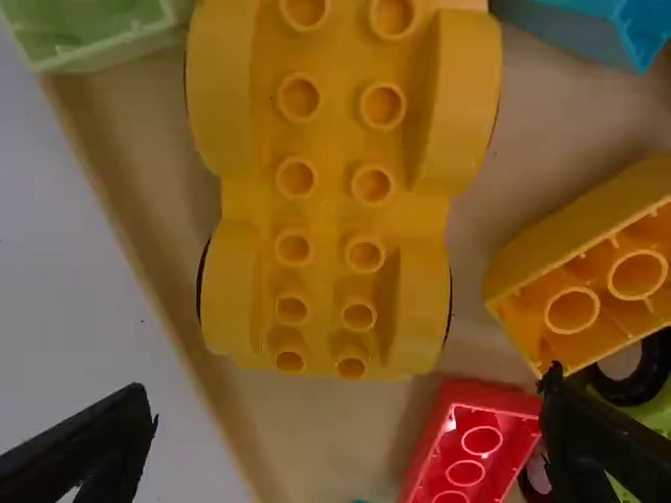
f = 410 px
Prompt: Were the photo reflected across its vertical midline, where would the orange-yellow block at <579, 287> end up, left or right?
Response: Left.

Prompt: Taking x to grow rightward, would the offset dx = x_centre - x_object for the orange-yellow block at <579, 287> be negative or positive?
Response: Negative.

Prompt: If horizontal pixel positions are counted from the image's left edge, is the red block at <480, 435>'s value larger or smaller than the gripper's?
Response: Larger.

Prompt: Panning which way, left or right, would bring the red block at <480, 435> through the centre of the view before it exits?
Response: Right.

